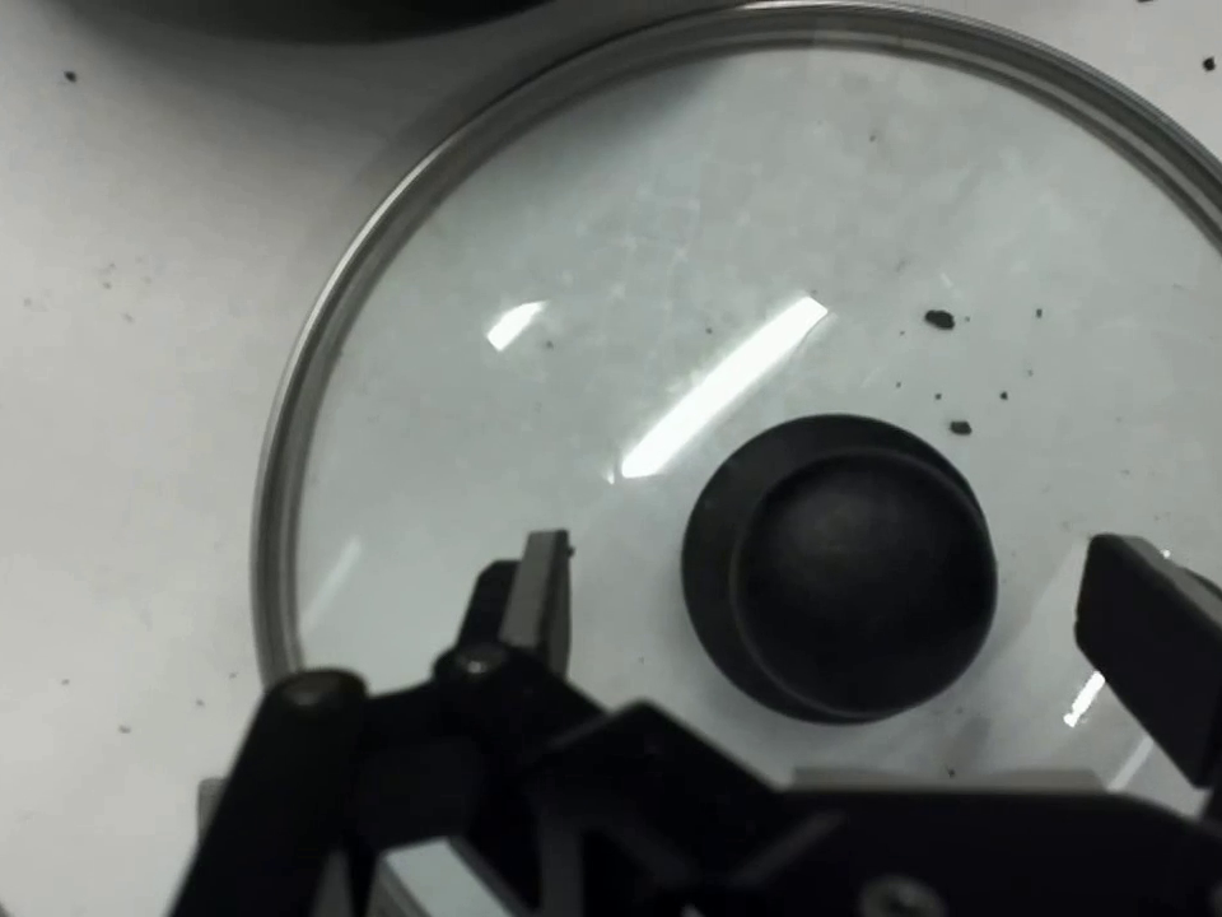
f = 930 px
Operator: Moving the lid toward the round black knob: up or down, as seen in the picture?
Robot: Down.
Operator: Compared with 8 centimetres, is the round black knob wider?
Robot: No.
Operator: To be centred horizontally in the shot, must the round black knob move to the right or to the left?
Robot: Left.
